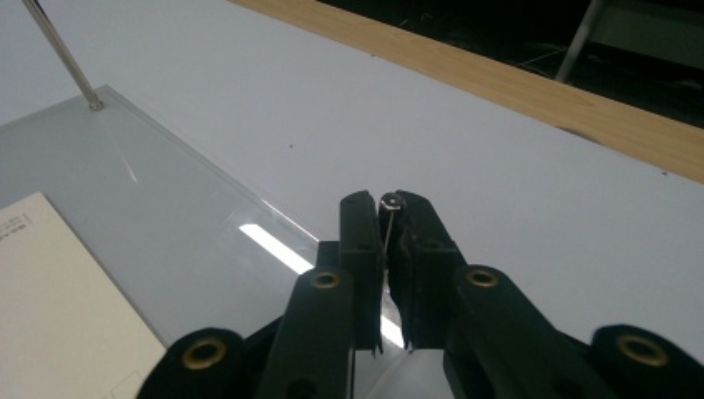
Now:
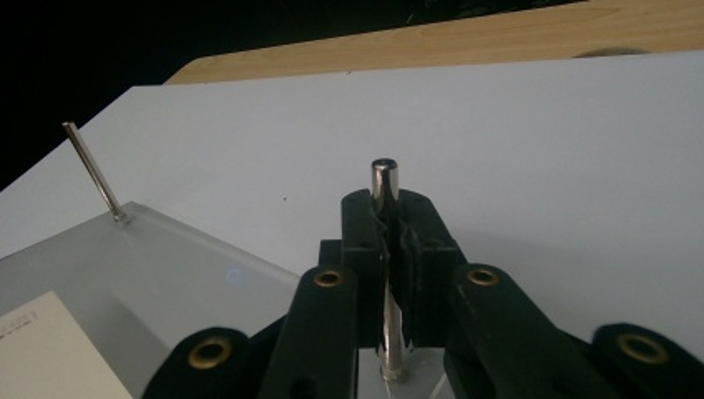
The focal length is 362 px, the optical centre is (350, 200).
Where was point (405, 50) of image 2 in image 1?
[420, 58]
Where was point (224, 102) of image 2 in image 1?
[233, 26]
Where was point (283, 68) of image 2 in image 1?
[296, 19]
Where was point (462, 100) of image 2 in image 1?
[467, 125]
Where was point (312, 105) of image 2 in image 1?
[330, 71]
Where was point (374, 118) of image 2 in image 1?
[387, 108]
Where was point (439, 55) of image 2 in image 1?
[449, 76]
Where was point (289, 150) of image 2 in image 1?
[300, 103]
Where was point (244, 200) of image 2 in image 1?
[246, 133]
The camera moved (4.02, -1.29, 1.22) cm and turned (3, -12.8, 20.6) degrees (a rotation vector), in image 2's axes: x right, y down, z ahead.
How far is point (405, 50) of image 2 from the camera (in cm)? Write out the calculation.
Same point in image 1: (420, 58)
Lens distortion: small
With the camera's turn undone = (420, 58) rotated by (-3, 12.8, -20.6) degrees = (450, 42)
Parallax in x = 450 − 405 = 45 px
Pixels from centre = 450 − 350 = 100 px
Depth = (focal length × move right − pixels from centre × move ahead) ÷ parallax = (362 × 4.02 − 100 × 1.22) ÷ 45 = (1455.24 − 122) ÷ 45 = 1333.24 ÷ 45 = 29.6 cm
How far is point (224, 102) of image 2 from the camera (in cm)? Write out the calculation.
Same point in image 1: (233, 26)
Lens distortion: small
With the camera's turn undone = (233, 26) rotated by (-3, 12.8, -20.6) degrees = (272, 92)
Parallax in x = 272 − 224 = 48 px
Pixels from centre = 272 − 350 = -78 px
Depth = (focal length × move right − pixels from centre × move ahead) ÷ parallax = (362 × 4.02 − (-78) × 1.22) ÷ 48 = (1455.24 − (-95.16)) ÷ 48 = 1550.4 ÷ 48 = 32.3 cm
